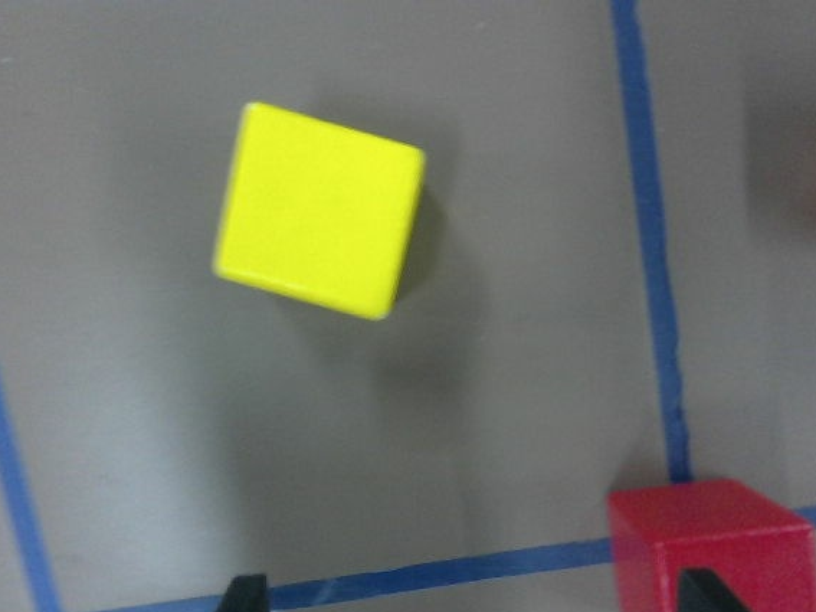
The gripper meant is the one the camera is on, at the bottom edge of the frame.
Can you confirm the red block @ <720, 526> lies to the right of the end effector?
yes
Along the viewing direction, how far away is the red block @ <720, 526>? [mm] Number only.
206
